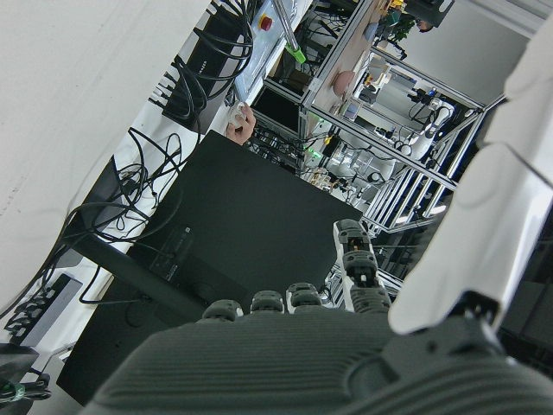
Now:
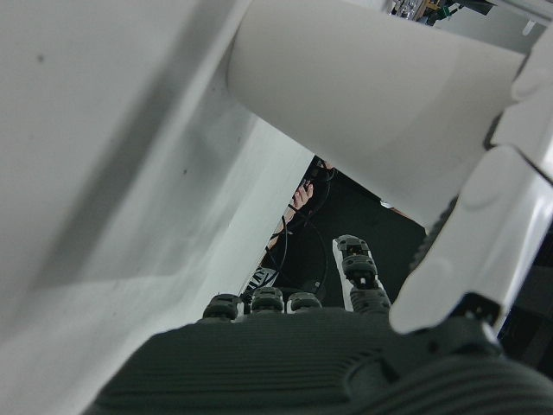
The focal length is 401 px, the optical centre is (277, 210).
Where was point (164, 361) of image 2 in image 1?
on the gripper
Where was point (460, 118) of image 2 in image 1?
out of view
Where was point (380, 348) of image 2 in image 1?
on the gripper
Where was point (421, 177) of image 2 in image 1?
out of view
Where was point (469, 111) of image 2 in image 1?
out of view
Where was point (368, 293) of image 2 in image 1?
on the gripper
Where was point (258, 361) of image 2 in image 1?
on the gripper
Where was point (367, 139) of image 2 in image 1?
out of view
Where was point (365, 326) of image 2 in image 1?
on the gripper
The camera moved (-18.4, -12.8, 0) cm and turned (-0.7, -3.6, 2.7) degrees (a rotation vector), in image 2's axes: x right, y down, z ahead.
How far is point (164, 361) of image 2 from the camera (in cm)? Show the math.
Match in image 1: it moves with the camera, so can't triangulate
Depth ≈ 8.0 cm
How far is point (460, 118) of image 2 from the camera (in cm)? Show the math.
Match in image 1: out of view, so can't triangulate
Depth ≈ 10.9 cm
